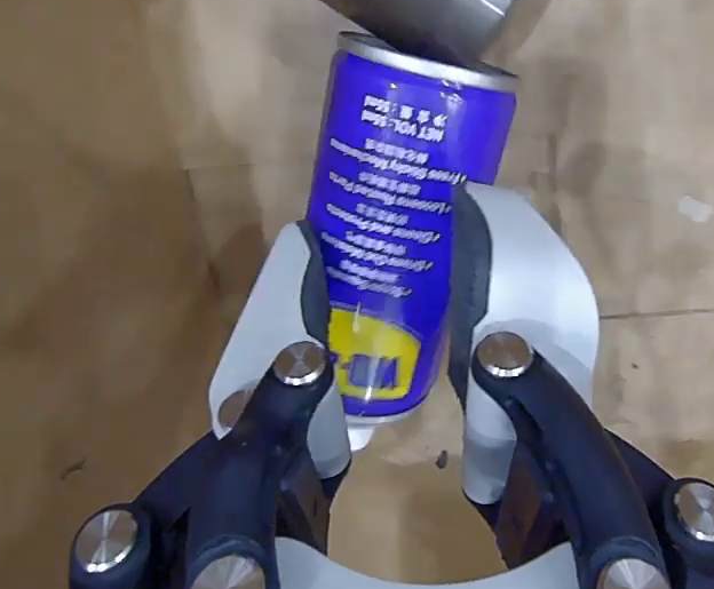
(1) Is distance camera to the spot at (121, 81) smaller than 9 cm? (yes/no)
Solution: No
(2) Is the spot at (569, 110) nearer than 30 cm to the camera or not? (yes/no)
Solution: Yes
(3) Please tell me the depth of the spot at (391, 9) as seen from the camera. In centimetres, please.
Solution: 10.0
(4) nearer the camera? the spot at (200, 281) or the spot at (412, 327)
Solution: spot at (412, 327)
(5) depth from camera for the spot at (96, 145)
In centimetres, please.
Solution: 13.9
